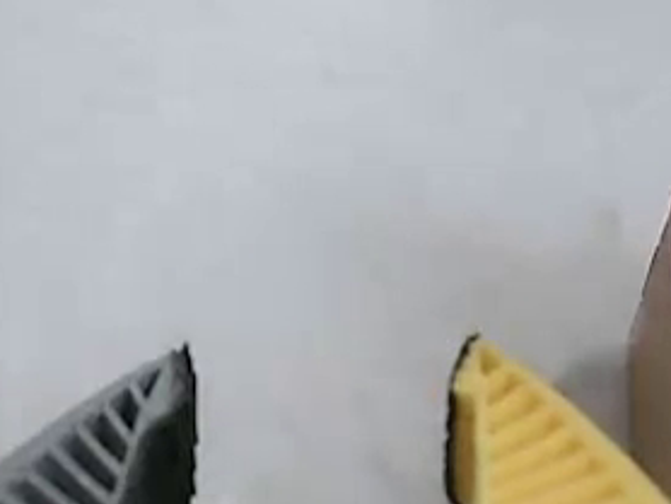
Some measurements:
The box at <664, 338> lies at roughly 8.9 inches from the camera.
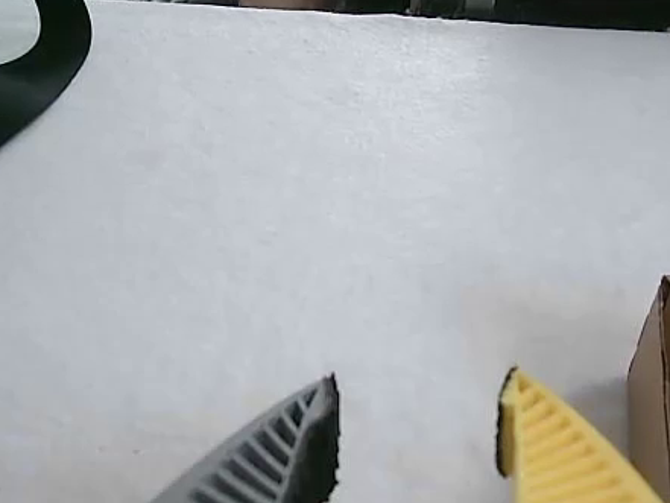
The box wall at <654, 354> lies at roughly 8.4 inches from the camera.
